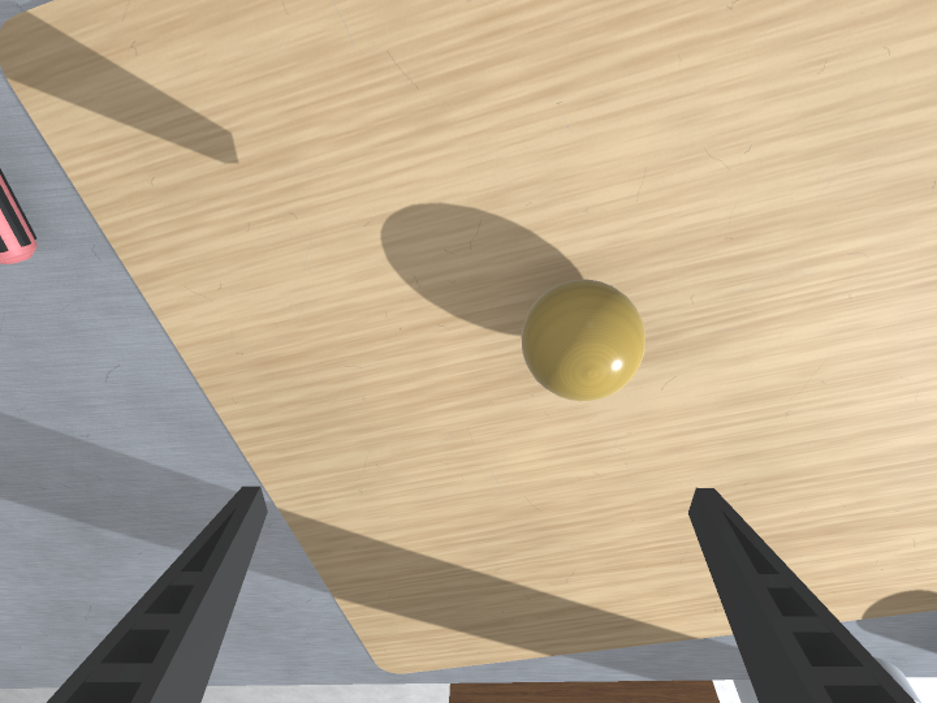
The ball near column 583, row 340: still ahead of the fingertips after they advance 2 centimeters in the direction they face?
Yes.
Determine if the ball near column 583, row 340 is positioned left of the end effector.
No.
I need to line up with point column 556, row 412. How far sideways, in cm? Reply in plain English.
The TCP must translate sideways to align with point column 556, row 412, by 3.3 centimeters right.
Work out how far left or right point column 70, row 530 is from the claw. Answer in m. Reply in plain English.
With respect to the gripper tips, the lateral displacement of point column 70, row 530 is 0.199 meters left.
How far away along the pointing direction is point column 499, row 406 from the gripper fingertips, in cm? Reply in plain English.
The axial distance from the jaws to point column 499, row 406 is 8.4 centimeters.
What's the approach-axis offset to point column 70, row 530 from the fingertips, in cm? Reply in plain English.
The axial distance from the jaws to point column 70, row 530 is 9.1 centimeters.
